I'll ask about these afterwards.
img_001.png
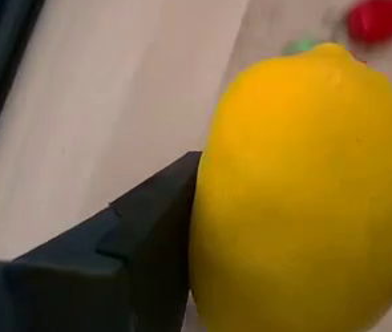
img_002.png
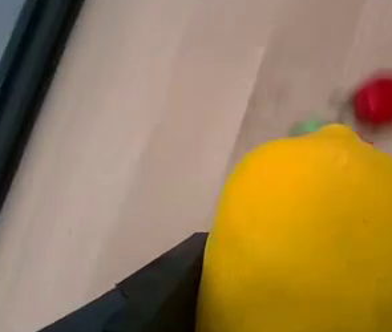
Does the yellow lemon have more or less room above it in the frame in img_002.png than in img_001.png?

more

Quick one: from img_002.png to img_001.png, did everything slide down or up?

up

